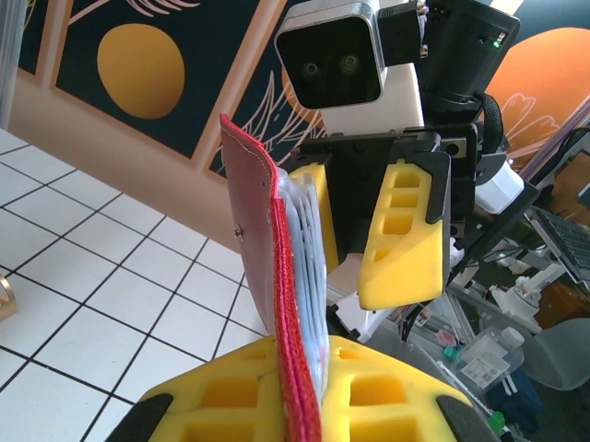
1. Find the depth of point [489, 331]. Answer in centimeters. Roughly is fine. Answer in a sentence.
In camera coordinates, point [489, 331] has a depth of 81 cm.
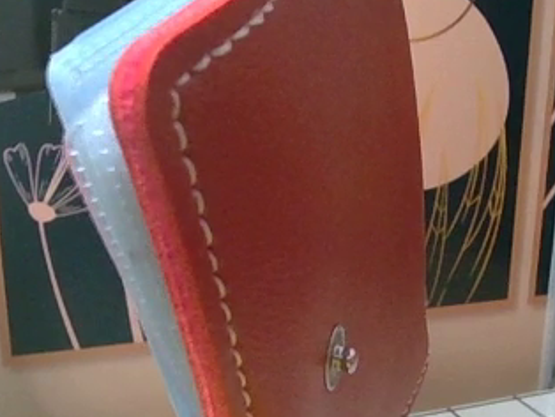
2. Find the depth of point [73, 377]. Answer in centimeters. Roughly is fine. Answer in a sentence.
In camera coordinates, point [73, 377] has a depth of 80 cm.
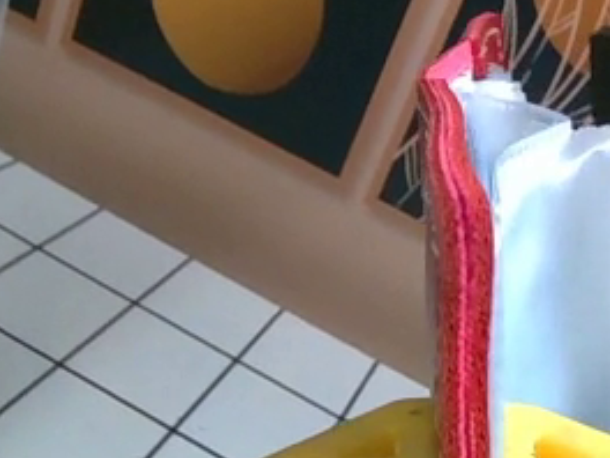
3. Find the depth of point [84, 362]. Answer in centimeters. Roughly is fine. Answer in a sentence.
In camera coordinates, point [84, 362] has a depth of 74 cm.
